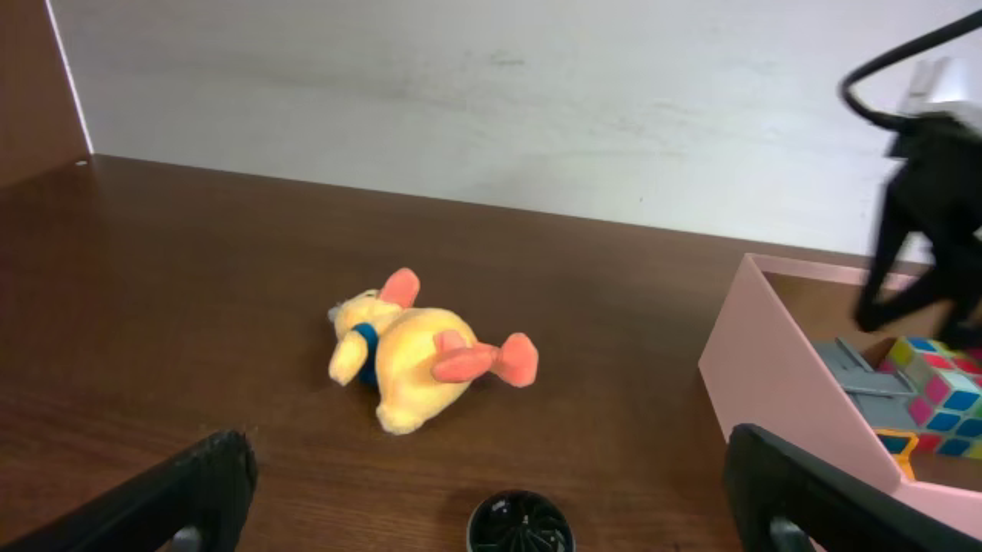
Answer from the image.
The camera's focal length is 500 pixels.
**Question:** Is it a move to the right to line the TCP up with the black round disc seen at x=516, y=520?
A) No B) Yes
**Answer:** B)

**Question:** How far ahead, along the approach direction, is the yellow-orange plush toy seen at x=410, y=350 from the gripper fingers?
A) 30 millimetres B) 54 millimetres C) 98 millimetres D) 177 millimetres
**Answer:** D)

**Question:** How far across, left or right, is the yellow-orange plush toy seen at x=410, y=350 from the jaws?
A) right by 46 millimetres B) left by 46 millimetres
**Answer:** B)

**Question:** In the direction the gripper is pointing, how far off is the black round disc seen at x=516, y=520?
A) 95 millimetres B) 64 millimetres
**Answer:** A)

**Question:** What's the gripper-frame vertical offset between the gripper's line and the black round disc seen at x=516, y=520?
A) down by 143 millimetres B) up by 143 millimetres
**Answer:** A)

